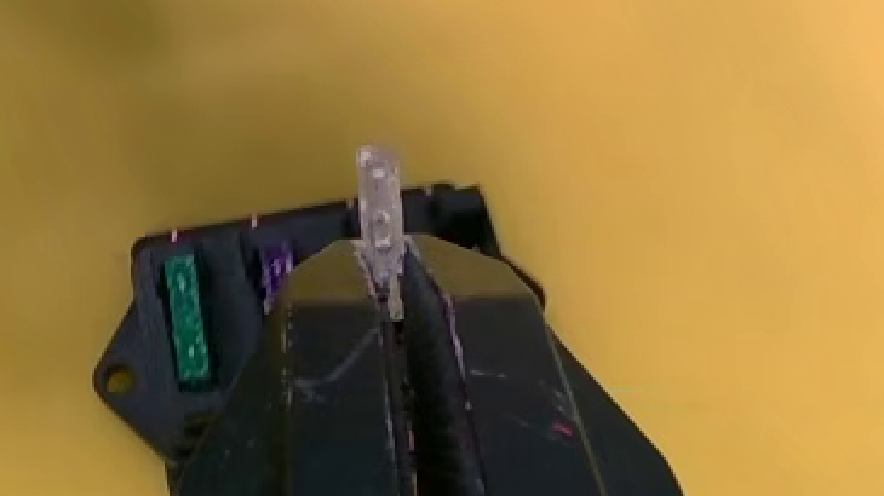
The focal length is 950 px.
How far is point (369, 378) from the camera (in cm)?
7.1
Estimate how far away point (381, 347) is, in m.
0.074
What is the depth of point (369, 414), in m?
0.067
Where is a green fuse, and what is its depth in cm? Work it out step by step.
Pixel: (190, 342)
Endpoints: (177, 258), (196, 385)
Apparent size = sqrt((196 - 177)^2 + (385 - 258)^2) = 128 px
True size: about 2.3 cm
Depth = focal length * true size / apparent size = 950 * 2.3 / 128 = 17.1 cm
